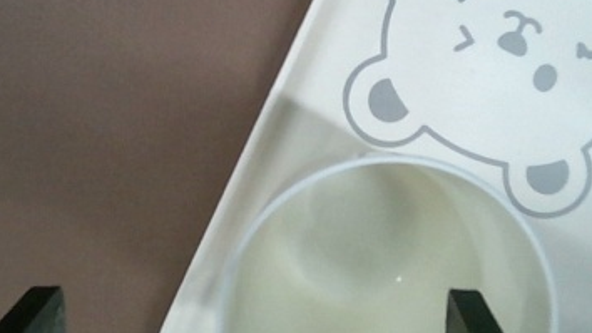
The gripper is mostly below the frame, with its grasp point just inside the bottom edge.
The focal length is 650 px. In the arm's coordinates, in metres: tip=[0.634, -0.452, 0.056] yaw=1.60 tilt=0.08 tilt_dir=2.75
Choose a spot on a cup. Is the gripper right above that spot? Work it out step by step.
Cup: at (341, 276)
Going straight down, the gripper lands at: (260, 264)
Gap right in the picture ≈ 0.028 m
Gap up in the picture ≈ -0.007 m
Picture right, in the arm's axes = (cos(yaw), sin(yaw)) = (cos(1.60), sin(1.60)) = (-0.029, 1.000)
Picture up, in the arm's axes = (-sin(yaw), cos(yaw)) = (-1.000, -0.029)
Move = gap right × picture right + gap up × picture up = 0.028 × (-0.029, 1.000) + (-0.007) × (-1.000, -0.029) = (0.006, 0.028) m
Goal = tip + move = (0.634, -0.452) + (0.006, 0.028) = (0.640, -0.424) m
Length of the move = √(0.006² + 0.028²) = 0.029 m
Lined up (within 0.02 m)? 0.029 ≥ 0.02, so no
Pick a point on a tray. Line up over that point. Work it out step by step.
Tray: at (504, 30)
Going straight down, the gripper lands at: (260, 264)
Gap right in the picture ≈ 0.086 m
Gap up in the picture ≈ 0.077 m
Picture right, in the arm's axes = (cos(yaw), sin(yaw)) = (cos(1.60), sin(1.60)) = (-0.029, 1.000)
Picture up, in the arm's axes = (-sin(yaw), cos(yaw)) = (-1.000, -0.029)
Move = gap right × picture right + gap up × picture up = 0.086 × (-0.029, 1.000) + 0.077 × (-1.000, -0.029) = (-0.079, 0.084) m
Goal = tip + move = (0.634, -0.452) + (-0.079, 0.084) = (0.555, -0.368) m
Length of the move = √((-0.079)² + 0.084²) = 0.115 m
Lined up already (within 0.02 m)? 0.115 ≥ 0.02, so no
